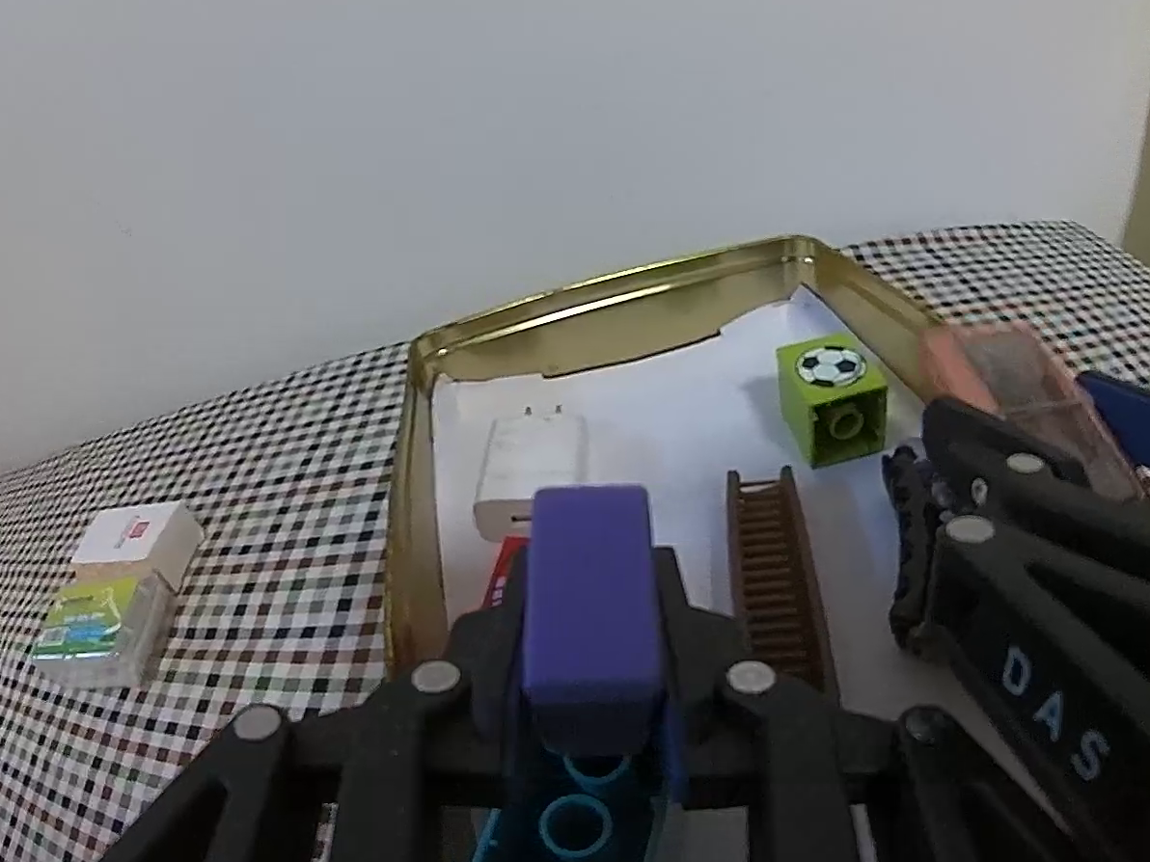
Suppose the image is cut in two down the middle and only the left piece is saved. Is the part of the white box seen at [156, 534] in the saved piece? Answer in JSON. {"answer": "yes"}
Is the sign of range_to(the purple block seen at [590, 595]) minus range_to(the white charger) positive or negative? Answer in JSON. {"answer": "negative"}
If this photo were printed on thin paper and viewed from the back against a light, which side would the white box seen at [156, 534] be on, right or left? Answer in JSON. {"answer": "right"}
